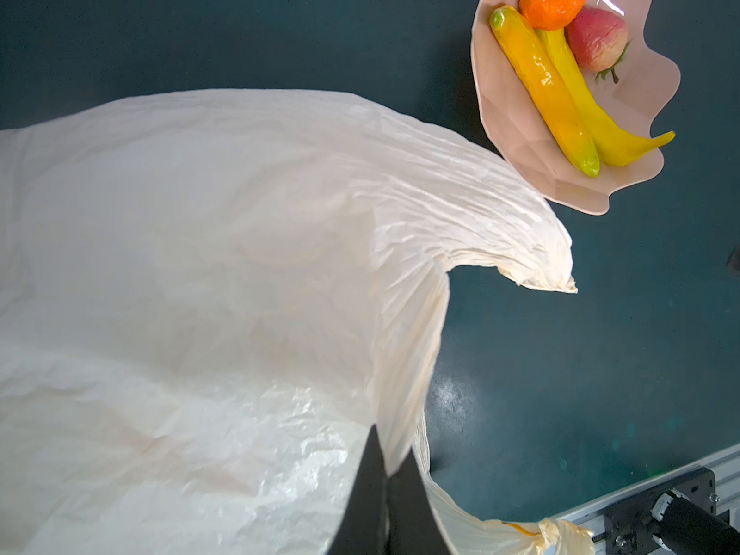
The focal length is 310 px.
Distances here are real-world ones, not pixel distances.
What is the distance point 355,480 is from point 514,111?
1.148ft

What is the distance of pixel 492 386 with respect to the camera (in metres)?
0.337

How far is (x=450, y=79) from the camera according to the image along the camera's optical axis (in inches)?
11.94

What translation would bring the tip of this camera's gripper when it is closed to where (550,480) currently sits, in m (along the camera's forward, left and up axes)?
(0.265, -0.209, -0.174)

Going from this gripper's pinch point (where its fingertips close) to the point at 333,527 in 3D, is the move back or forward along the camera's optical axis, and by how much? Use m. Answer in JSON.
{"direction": "forward", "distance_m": 0.134}

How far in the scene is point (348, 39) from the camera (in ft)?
0.918

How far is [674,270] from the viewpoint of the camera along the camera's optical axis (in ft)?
1.291

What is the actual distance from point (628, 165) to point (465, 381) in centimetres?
26.8

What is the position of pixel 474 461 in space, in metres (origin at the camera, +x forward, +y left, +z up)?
(0.335, -0.114, -0.185)

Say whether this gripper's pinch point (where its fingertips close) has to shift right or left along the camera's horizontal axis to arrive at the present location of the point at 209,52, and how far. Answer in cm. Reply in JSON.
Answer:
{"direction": "left", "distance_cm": 13.4}

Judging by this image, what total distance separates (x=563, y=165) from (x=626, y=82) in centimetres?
11.5

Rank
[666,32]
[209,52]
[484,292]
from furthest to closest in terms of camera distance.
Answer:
[666,32], [484,292], [209,52]

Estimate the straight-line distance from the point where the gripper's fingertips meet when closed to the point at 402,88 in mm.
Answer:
296

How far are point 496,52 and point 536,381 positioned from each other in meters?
0.325

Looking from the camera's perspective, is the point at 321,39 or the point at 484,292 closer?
the point at 321,39

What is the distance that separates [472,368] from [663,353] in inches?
11.38

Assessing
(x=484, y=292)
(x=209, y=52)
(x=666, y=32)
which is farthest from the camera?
(x=666, y=32)

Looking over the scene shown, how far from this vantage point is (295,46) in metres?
0.270

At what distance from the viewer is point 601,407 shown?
1.227ft

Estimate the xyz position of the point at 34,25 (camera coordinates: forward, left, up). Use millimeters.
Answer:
(228, 238, 168)

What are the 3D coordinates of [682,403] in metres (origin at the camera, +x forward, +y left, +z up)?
(0.407, -0.428, -0.160)

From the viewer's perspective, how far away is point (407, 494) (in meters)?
0.068

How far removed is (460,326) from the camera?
323 mm

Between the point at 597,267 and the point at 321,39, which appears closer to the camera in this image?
the point at 321,39

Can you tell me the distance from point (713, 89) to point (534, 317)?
41.0 cm

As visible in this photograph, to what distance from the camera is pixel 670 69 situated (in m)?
0.300

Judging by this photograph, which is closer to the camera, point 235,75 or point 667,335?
point 235,75
